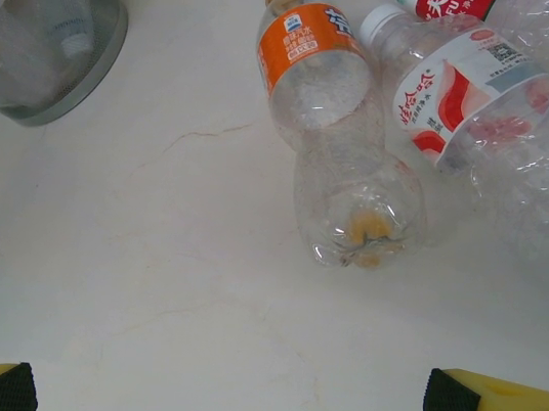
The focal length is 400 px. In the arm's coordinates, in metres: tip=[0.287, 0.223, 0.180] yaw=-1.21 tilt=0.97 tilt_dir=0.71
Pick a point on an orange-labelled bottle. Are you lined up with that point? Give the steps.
Orange-labelled bottle: at (324, 121)
Where the gripper would land, going straight down: (356, 408)
Offset right in the picture ≈ 0.010 m (as if seen from straight overhead; perspective puts the point's pixel left of the landing spot)
Offset up in the picture ≈ 0.160 m
Picture right, in the arm's axes = (cos(yaw), sin(yaw)) = (cos(-1.21), sin(-1.21)) = (0.353, -0.936)
Picture up, in the arm's axes = (-sin(yaw), cos(yaw)) = (0.936, 0.353)
Move = offset right × picture right + offset up × picture up = 0.010 × (0.353, -0.936) + 0.160 × (0.936, 0.353) = (0.153, 0.047) m
Target = tip + move = (0.287, 0.223) + (0.153, 0.047) = (0.440, 0.270) m
Distance to move = √(0.153² + 0.047²) = 0.160 m
Lined up (within 0.02 m)? 0.160 ≥ 0.02, so no
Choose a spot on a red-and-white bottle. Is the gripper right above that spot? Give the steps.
Red-and-white bottle: at (457, 90)
Where the gripper would land, going straight down: (356, 408)
Offset right in the picture ≈ 0.080 m
Offset up in the picture ≈ 0.152 m
Picture right, in the arm's axes = (cos(yaw), sin(yaw)) = (cos(-1.21), sin(-1.21)) = (0.353, -0.936)
Picture up, in the arm's axes = (-sin(yaw), cos(yaw)) = (0.936, 0.353)
Move = offset right × picture right + offset up × picture up = 0.080 × (0.353, -0.936) + 0.152 × (0.936, 0.353) = (0.171, -0.021) m
Target = tip + move = (0.287, 0.223) + (0.171, -0.021) = (0.458, 0.202) m
Distance to move = √(0.171² + (-0.021)²) = 0.172 m
Lined up (within 0.02 m)? 0.172 ≥ 0.02, so no
